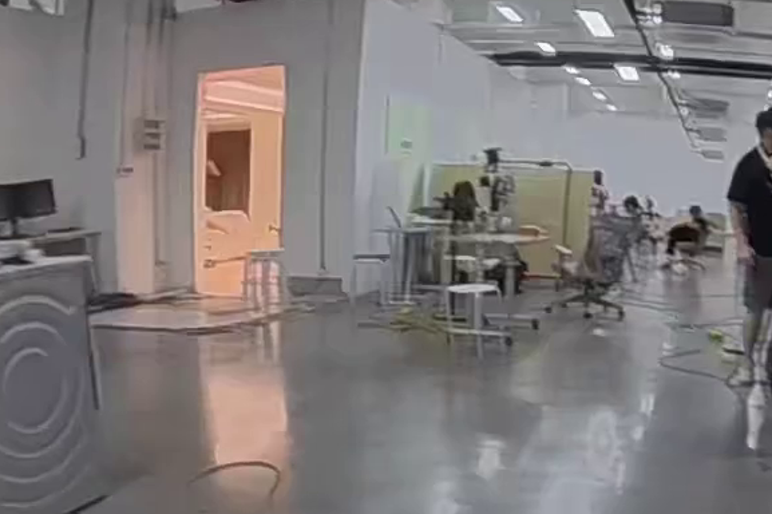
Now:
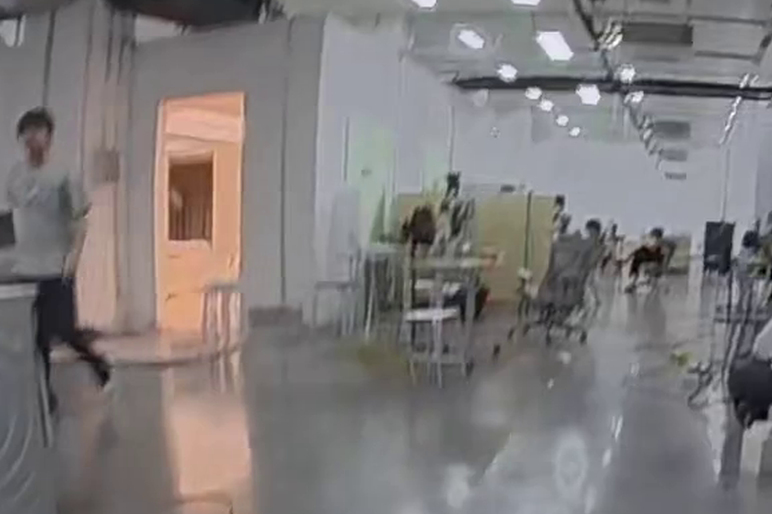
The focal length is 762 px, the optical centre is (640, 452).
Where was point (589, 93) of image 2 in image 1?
[627, 70]
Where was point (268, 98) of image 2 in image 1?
[308, 70]
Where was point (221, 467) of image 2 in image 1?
[258, 434]
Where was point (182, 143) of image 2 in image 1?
[221, 114]
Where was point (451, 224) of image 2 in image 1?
[491, 199]
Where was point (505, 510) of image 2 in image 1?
[538, 483]
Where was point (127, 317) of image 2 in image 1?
[166, 285]
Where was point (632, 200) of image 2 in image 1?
[669, 177]
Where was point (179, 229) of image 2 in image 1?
[217, 198]
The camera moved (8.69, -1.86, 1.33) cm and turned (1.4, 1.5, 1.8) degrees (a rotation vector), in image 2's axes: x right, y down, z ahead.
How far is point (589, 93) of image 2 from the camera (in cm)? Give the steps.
In image 1: (627, 70)
Lens distortion: too large to triangulate
Estimated depth ~ 678.1 cm
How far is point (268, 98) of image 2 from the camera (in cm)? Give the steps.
In image 1: (308, 70)
Lens distortion: too large to triangulate
Estimated depth ~ 591.5 cm
